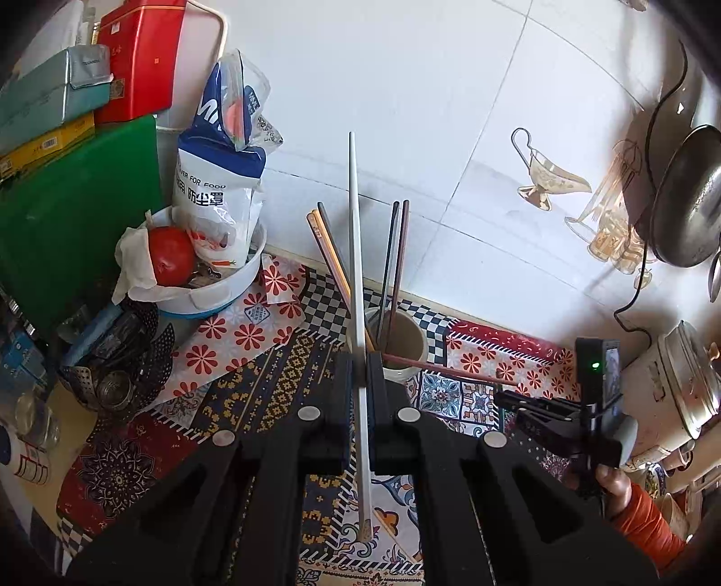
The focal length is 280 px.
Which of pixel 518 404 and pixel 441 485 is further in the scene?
pixel 518 404

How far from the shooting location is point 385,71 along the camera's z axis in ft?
0.74

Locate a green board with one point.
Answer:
(68, 216)

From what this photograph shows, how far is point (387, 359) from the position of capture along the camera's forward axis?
304 mm

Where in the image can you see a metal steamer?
(117,360)

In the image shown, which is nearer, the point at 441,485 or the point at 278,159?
the point at 441,485

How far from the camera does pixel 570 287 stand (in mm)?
344

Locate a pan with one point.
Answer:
(689, 203)

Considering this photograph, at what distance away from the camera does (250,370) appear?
1.043 feet

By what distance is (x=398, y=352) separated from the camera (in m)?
0.33

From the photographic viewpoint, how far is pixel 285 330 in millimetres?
364

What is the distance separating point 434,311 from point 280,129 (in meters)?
0.33

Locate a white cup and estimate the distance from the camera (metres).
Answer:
[405,347], 0.319 metres

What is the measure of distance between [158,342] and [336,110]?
0.34m

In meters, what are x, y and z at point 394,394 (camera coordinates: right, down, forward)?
(0.011, 0.034, 0.087)

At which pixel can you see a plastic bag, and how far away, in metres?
(220, 180), 0.219 metres

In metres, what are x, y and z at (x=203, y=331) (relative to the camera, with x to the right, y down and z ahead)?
(-0.203, 0.053, 0.316)

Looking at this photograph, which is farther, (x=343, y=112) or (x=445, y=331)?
(x=445, y=331)

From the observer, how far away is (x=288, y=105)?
270 millimetres

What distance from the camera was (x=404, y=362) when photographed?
28.1 cm

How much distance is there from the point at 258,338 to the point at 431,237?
0.875ft

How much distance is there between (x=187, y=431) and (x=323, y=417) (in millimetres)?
275

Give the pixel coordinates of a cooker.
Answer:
(677, 382)
